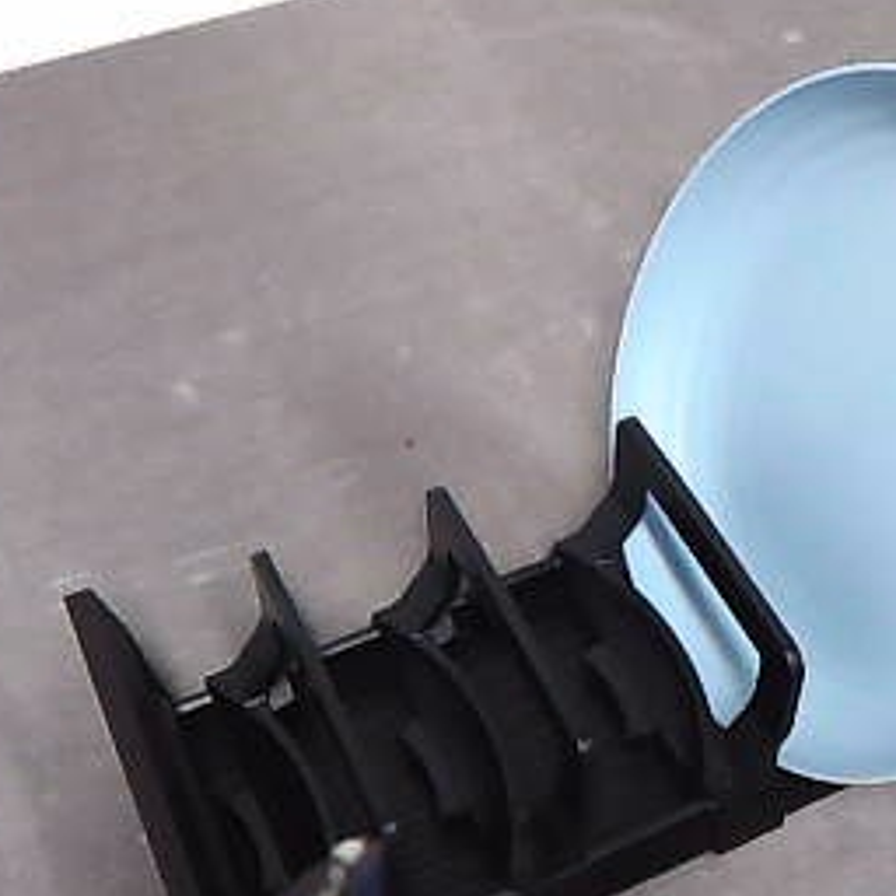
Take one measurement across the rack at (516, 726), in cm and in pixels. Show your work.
Actual size ≈ 17.5 cm
Opposite edges: (145, 827), (779, 616)
Size in pixels = √((779 - 145)² + (827 - 616)²) = 668 px
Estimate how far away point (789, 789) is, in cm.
48.3
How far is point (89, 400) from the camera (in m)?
0.599
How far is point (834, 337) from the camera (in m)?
0.481
